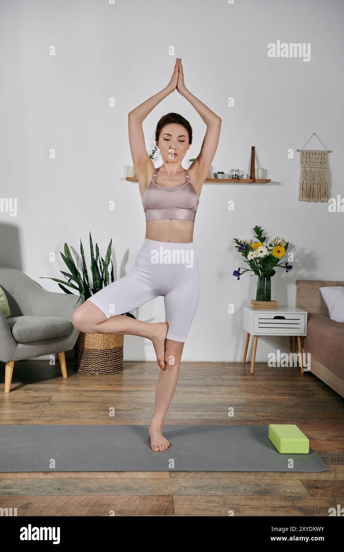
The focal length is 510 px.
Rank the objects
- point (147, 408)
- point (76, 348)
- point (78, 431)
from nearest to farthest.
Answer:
point (78, 431), point (147, 408), point (76, 348)

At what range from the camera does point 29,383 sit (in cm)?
369

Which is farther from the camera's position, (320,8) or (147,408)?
(320,8)

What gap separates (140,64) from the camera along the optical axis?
4422mm

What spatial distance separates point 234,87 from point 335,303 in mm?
2076

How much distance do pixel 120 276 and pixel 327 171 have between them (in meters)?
2.08

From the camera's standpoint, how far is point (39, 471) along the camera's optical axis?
2.17m

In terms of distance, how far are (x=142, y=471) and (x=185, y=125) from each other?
1.61 metres

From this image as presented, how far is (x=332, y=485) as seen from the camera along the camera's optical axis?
2.09m

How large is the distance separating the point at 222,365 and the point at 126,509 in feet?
8.57

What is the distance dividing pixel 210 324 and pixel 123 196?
1378 millimetres

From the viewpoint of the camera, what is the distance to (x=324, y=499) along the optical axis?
77.7 inches

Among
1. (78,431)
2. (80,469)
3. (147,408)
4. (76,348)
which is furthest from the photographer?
(76,348)

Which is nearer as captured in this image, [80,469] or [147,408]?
[80,469]

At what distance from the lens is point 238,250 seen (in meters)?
4.26

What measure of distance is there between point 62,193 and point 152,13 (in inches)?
68.5

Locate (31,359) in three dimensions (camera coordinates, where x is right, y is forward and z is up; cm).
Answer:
(-123, 446, -74)

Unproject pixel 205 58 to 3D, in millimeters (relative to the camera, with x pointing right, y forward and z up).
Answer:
(294, 4438, 1907)

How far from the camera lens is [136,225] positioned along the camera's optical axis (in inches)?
177

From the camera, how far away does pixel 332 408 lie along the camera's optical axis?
10.5ft

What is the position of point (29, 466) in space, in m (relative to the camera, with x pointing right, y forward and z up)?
(-0.62, 2.20, -0.83)

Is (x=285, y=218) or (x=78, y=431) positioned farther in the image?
(x=285, y=218)

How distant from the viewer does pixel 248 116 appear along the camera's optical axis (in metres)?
4.49
